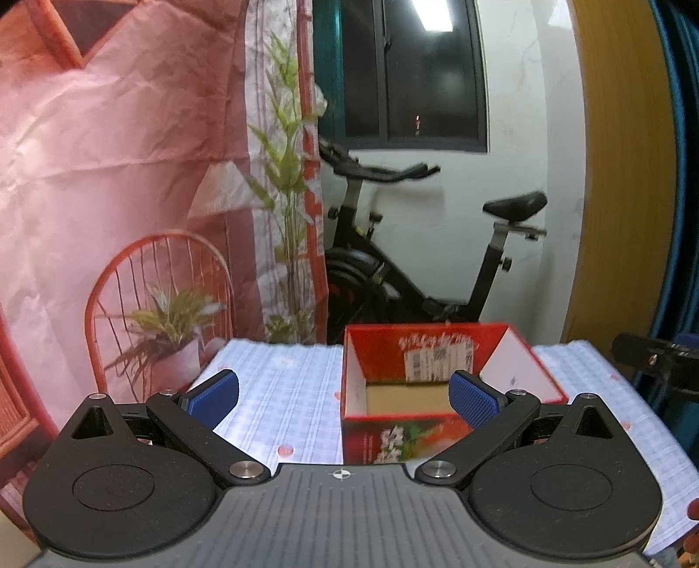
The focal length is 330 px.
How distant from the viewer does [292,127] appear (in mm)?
926

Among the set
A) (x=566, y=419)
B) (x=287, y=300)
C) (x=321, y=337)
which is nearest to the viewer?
(x=566, y=419)

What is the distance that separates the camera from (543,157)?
1.127 m

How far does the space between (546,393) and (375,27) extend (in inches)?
71.13

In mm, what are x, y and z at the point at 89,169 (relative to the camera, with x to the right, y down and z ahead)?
(-420, -210, 386)

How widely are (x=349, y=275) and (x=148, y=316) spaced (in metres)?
0.880

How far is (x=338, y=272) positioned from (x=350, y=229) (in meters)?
0.186

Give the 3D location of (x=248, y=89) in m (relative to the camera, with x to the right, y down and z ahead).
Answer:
(-0.251, -0.547, 0.712)

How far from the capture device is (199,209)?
653 millimetres

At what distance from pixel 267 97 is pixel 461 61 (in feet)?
3.519

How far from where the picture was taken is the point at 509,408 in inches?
3.28

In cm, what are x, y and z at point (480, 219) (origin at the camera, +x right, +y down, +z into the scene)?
(61.4, -34.4, 133.8)

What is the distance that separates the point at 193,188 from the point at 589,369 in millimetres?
979

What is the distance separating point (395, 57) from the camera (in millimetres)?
1323

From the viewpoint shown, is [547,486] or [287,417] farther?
[287,417]

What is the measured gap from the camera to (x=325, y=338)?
1.331 metres

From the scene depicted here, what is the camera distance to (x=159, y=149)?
515 mm

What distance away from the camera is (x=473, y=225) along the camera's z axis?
1359 millimetres

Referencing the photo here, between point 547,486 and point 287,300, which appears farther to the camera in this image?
point 287,300

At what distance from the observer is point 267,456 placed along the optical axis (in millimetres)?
450

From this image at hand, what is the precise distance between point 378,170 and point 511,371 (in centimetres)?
91.7

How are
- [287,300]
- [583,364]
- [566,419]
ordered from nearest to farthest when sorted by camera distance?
[566,419], [583,364], [287,300]

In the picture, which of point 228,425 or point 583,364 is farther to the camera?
point 583,364
